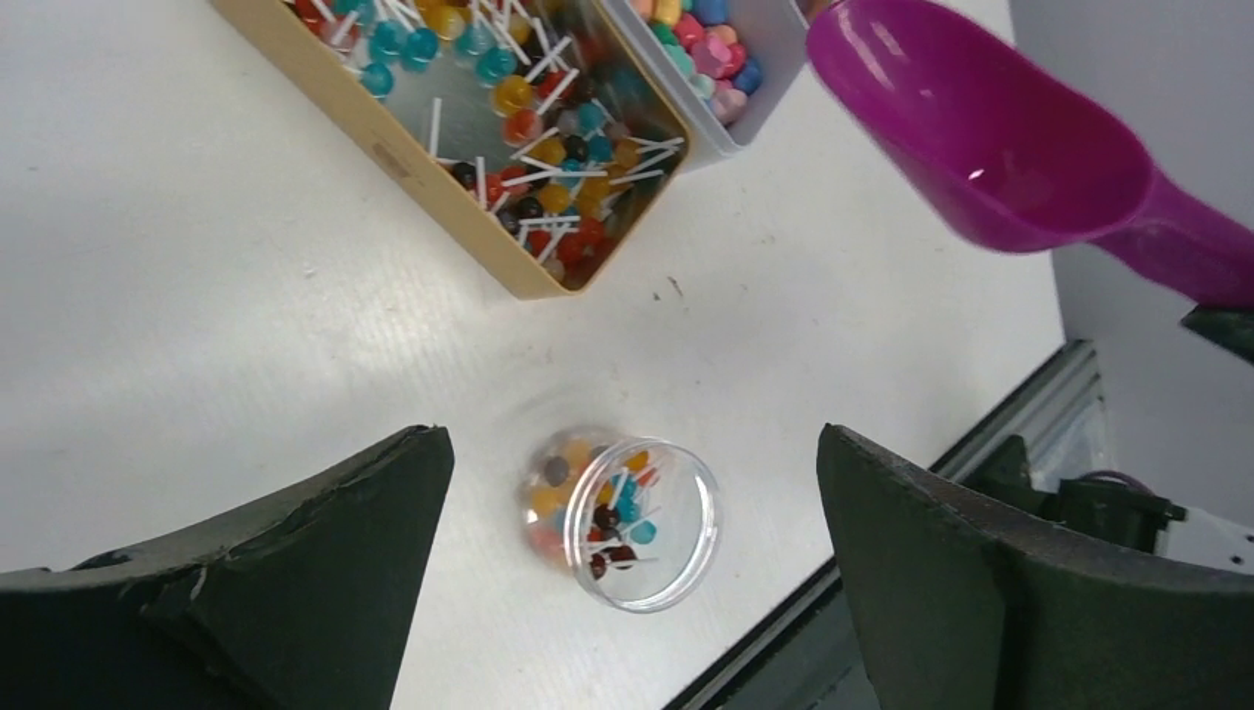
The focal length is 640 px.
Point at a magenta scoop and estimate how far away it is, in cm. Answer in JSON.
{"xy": [1034, 170], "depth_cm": 21.7}
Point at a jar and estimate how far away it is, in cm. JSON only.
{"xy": [642, 524], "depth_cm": 36.0}
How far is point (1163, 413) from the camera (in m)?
0.698
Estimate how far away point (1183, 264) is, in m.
0.212
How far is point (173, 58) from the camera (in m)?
0.246
